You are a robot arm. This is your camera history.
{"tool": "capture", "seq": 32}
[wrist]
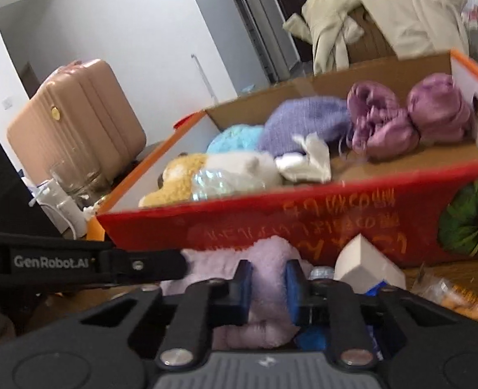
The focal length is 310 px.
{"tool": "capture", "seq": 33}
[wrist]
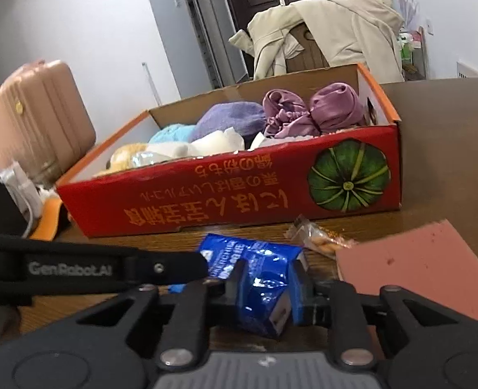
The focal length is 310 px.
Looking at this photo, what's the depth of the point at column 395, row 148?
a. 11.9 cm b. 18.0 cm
b.
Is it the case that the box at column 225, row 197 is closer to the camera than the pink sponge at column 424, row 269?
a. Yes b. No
b.
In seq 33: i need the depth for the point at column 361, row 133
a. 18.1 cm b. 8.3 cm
a.
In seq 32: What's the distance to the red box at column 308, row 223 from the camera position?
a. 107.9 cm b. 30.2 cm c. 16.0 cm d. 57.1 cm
c.
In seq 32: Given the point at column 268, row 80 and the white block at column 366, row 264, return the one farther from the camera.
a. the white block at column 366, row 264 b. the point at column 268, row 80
b.
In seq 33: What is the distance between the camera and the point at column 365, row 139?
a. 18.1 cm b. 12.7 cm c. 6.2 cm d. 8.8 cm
a.
